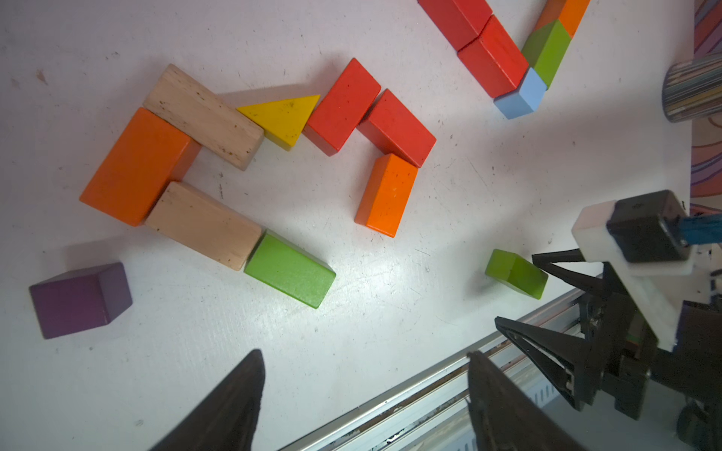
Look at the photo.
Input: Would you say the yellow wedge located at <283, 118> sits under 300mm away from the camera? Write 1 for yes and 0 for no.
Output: 1
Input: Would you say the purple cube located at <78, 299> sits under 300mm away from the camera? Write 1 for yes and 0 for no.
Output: 1
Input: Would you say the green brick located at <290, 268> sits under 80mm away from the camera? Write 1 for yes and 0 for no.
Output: 0
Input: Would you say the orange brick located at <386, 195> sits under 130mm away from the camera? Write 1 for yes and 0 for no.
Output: 0
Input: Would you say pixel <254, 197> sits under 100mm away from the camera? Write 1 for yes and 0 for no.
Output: 0
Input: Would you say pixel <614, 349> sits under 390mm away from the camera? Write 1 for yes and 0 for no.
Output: 1
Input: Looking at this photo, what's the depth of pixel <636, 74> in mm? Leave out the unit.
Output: 356
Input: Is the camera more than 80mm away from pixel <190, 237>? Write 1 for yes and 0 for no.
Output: 1
